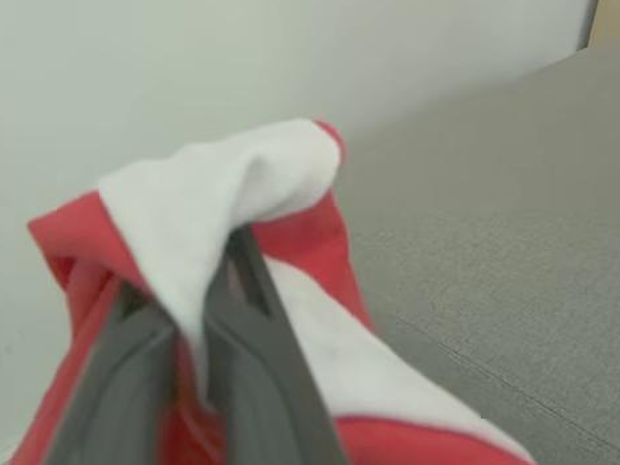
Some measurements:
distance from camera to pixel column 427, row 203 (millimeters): 749
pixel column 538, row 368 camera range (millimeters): 573
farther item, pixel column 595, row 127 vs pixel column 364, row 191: pixel column 595, row 127
